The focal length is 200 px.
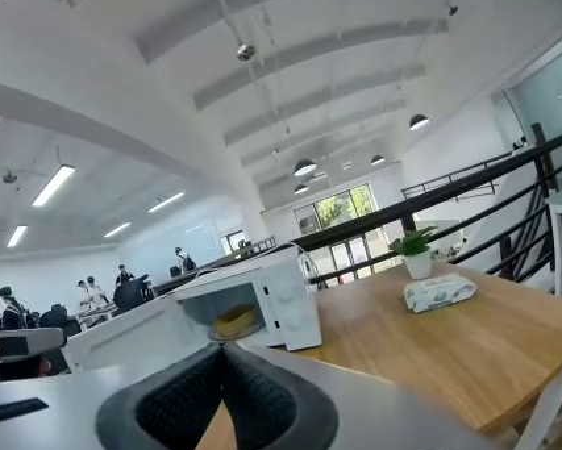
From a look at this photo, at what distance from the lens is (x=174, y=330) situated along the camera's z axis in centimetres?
52.4

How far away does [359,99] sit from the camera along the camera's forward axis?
15.977ft

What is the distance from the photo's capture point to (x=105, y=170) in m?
3.241

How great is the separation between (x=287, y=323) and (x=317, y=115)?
5.522 m

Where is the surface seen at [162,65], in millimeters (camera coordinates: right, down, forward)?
(-1437, -2251, 2020)

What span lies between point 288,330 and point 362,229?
2.374 feet

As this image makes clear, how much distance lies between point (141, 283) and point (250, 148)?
5.167 m

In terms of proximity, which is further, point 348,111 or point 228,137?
point 348,111

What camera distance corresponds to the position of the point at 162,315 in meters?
0.503

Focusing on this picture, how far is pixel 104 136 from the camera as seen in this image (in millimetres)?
1015

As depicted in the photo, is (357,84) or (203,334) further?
(357,84)

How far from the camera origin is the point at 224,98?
314.1 centimetres

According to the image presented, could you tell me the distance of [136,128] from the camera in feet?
4.257

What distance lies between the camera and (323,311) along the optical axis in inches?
28.86

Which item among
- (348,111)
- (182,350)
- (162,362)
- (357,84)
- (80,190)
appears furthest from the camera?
(348,111)

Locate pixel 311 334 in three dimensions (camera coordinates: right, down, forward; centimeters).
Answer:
(9.0, 28.2, 48.8)

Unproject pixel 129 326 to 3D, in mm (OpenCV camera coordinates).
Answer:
(-385, 270, 381)

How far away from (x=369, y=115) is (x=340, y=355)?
6557 mm

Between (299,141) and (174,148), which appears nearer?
(174,148)

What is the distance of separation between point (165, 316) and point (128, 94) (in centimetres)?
196.9

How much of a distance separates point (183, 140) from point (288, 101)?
3.042 m

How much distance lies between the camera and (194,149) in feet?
8.184

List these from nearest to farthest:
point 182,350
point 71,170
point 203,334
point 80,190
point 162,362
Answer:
point 162,362
point 182,350
point 203,334
point 71,170
point 80,190
